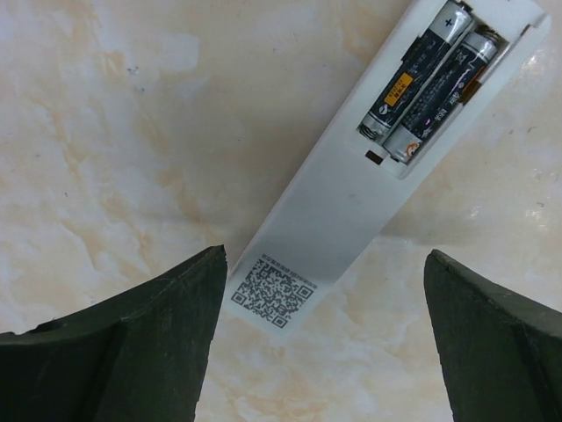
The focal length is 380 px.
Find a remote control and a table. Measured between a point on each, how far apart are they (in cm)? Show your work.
Remote control: at (330, 193), depth ≈ 13.5 cm
Table: at (74, 132), depth ≈ 15.3 cm
Offset in the image plane ≈ 10.7 cm
Depth offset = 15.3 − 13.5 = 1.8 cm
Distance = √(offset in the image plane² + depth offset²) = √(10.7² + 1.8²) = 10.9 cm
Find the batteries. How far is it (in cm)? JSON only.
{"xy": [431, 83], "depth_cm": 11.4}
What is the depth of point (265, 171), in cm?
15.2
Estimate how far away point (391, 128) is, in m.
0.122
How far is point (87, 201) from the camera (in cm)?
16.7
